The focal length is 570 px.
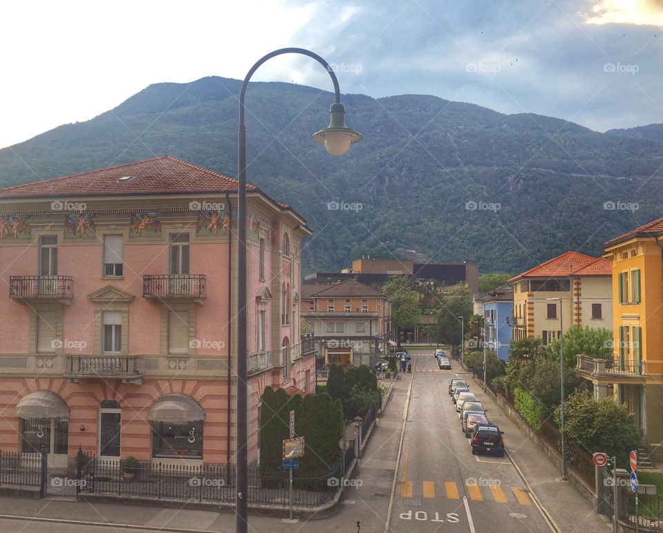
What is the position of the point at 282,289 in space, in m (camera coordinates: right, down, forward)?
(-2.72, 1.27, 31.16)

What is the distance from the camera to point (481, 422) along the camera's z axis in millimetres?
33781

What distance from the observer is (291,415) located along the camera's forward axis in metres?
18.8

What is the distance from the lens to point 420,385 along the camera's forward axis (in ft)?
204

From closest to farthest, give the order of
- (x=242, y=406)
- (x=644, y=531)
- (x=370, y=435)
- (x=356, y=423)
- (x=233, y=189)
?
(x=242, y=406), (x=644, y=531), (x=233, y=189), (x=356, y=423), (x=370, y=435)

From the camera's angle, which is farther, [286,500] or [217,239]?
[217,239]

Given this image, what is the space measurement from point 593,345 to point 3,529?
32.6 meters

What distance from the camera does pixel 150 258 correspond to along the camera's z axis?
24438mm

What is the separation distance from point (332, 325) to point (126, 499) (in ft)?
183

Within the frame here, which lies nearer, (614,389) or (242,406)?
(242,406)

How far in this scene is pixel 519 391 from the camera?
127 ft

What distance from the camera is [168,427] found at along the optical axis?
23984 mm

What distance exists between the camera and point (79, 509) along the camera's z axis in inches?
778

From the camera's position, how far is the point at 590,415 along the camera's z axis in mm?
24094

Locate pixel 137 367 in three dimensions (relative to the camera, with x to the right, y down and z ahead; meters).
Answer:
(-8.17, 4.25, 23.75)

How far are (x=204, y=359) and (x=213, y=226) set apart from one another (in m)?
5.61

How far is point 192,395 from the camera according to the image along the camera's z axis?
23688mm

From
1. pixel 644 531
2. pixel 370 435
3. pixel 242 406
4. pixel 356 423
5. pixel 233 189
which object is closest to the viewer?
pixel 242 406

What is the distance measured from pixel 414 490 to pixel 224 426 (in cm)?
827

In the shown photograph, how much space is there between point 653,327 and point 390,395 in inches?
1140

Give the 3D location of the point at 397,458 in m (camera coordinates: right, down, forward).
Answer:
(3.40, 9.87, 29.11)

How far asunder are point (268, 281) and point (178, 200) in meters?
7.10

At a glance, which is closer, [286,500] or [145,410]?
[286,500]
